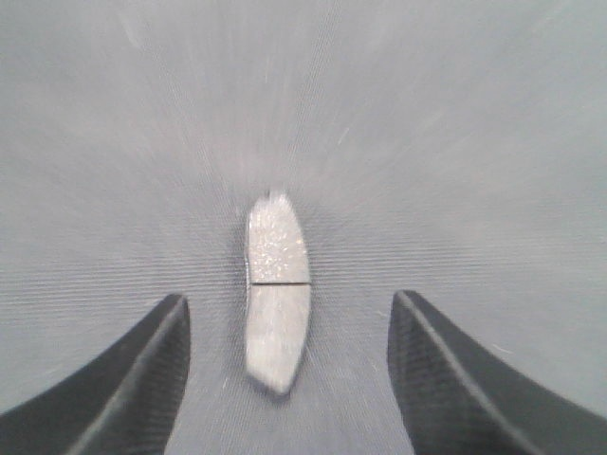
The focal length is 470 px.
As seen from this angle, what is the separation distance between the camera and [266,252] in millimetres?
273

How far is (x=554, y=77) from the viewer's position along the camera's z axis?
34.7 centimetres

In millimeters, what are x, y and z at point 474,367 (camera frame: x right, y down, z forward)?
(32, 28, 84)

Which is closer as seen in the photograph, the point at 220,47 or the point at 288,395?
the point at 288,395

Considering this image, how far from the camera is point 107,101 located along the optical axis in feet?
1.02

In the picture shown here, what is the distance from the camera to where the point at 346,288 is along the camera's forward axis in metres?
0.28

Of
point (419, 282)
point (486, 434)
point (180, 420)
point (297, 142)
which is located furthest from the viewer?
point (297, 142)

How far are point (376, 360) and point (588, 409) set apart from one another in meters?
0.12

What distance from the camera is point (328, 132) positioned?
0.32 meters

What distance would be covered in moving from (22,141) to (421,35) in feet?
0.94

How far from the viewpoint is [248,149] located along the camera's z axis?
0.31 m

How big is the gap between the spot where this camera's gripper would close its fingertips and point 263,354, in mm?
143

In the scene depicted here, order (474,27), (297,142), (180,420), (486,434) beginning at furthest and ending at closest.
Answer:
(474,27) > (297,142) > (180,420) > (486,434)

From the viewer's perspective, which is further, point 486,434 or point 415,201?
point 415,201

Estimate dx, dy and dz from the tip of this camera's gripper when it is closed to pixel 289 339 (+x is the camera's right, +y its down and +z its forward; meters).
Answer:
(-0.003, 0.043, 0.137)

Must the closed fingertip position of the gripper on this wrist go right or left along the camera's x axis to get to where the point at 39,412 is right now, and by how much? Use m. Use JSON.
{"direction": "left", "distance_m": 0.037}

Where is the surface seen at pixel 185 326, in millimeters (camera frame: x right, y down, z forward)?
(-26, 29, 113)

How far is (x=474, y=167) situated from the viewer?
0.32 m

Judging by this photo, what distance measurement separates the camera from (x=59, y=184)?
0.953 ft

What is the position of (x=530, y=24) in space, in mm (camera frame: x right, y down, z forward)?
(181, -140, 362)

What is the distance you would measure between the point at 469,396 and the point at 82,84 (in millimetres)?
314

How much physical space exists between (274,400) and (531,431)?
0.697 ft

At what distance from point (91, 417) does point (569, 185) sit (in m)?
0.33

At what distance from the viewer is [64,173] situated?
29.3cm

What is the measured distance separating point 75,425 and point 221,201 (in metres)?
0.23

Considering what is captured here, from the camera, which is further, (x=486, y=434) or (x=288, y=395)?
(x=288, y=395)

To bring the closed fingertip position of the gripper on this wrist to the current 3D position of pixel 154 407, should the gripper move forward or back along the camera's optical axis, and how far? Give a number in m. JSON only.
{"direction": "back", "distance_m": 0.030}
